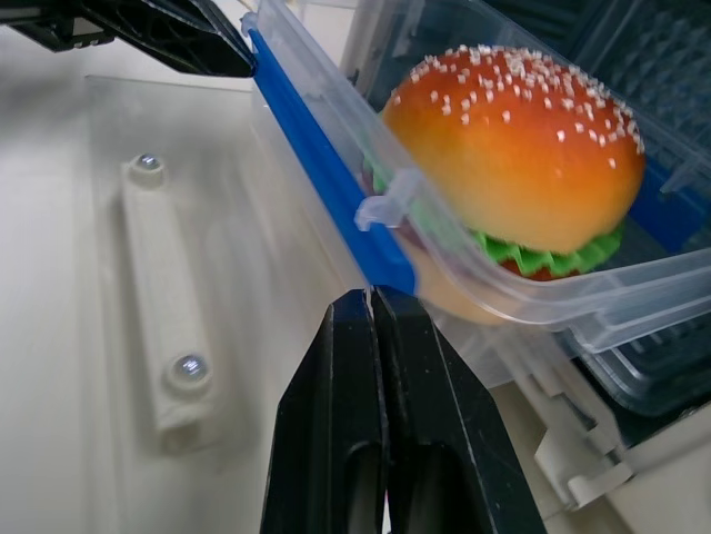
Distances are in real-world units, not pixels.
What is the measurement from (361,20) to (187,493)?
0.804 ft

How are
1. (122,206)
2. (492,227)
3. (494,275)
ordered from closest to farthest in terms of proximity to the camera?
(494,275), (492,227), (122,206)

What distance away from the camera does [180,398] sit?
15.0 cm

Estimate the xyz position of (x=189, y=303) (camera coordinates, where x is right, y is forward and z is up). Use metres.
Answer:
(-0.065, 0.178, -0.015)

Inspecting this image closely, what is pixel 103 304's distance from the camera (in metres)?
0.168

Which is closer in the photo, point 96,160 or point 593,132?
point 593,132

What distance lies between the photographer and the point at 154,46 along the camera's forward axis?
0.168 m

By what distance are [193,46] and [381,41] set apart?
0.408ft

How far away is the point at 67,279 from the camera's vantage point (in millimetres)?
172

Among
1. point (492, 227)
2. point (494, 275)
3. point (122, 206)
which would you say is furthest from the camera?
point (122, 206)

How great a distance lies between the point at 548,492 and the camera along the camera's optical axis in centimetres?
16.0

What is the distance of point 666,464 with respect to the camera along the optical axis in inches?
5.47

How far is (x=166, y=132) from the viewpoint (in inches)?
9.97

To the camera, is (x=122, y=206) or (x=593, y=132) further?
(x=122, y=206)

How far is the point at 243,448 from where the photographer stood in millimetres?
144

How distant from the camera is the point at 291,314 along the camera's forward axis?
190 millimetres

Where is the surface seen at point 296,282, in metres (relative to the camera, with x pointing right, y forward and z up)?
(-0.025, 0.205, -0.008)

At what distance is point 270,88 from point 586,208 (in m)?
0.117

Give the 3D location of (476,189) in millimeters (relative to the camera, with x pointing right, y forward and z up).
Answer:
(38, 133, 23)

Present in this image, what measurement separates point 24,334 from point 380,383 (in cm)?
14.9

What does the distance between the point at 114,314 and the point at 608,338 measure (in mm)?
168

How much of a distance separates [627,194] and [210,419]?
0.520 feet

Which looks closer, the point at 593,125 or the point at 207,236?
the point at 593,125
